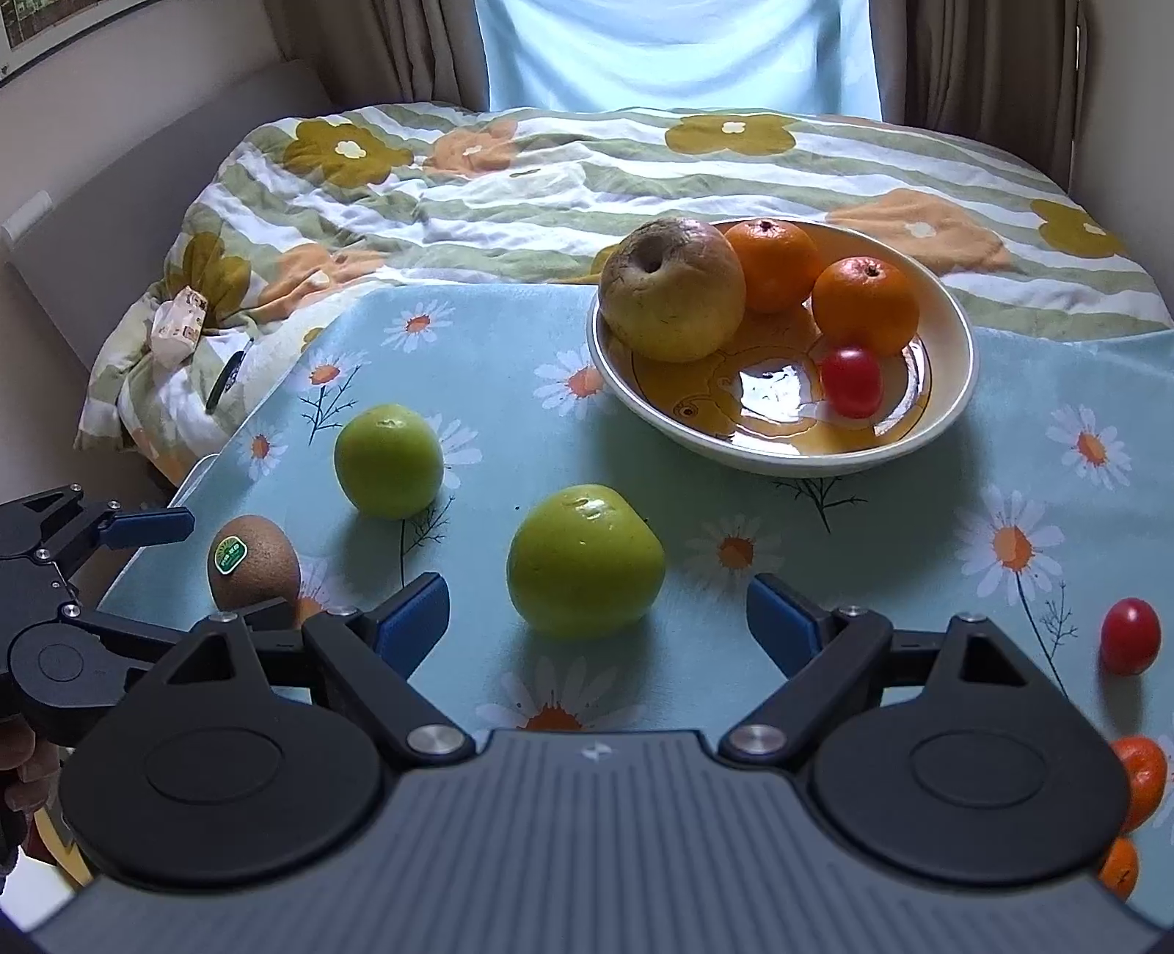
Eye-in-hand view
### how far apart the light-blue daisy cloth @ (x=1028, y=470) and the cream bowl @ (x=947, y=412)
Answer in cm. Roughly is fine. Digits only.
7

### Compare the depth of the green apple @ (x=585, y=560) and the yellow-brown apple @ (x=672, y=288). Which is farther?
yellow-brown apple

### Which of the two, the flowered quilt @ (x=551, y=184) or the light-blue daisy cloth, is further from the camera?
flowered quilt

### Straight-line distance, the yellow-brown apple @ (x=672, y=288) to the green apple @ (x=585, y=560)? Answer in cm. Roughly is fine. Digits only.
13

